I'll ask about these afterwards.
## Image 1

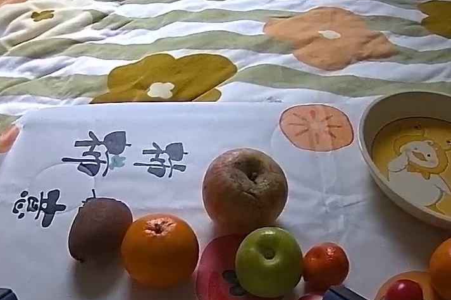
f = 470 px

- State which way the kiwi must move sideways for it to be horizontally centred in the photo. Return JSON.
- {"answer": "right"}
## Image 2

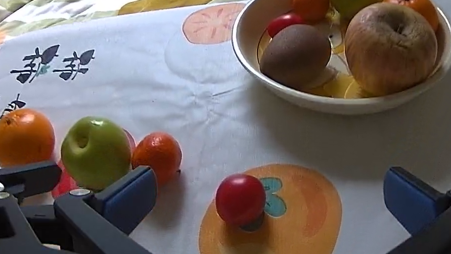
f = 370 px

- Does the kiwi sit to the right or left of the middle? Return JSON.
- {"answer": "right"}
